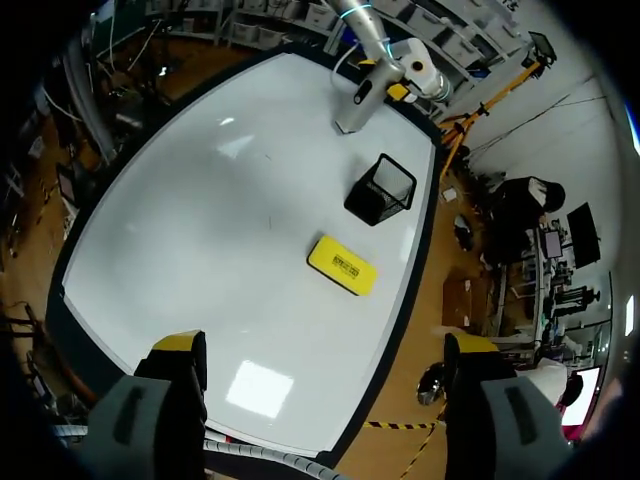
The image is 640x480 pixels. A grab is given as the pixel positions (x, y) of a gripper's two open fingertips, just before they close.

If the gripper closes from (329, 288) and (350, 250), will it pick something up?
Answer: Yes

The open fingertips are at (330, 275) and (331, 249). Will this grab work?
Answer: No

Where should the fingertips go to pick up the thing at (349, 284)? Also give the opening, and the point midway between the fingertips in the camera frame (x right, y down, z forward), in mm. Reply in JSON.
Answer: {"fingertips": [[326, 288], [349, 247]], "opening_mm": 79, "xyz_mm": [21, 36, 335]}

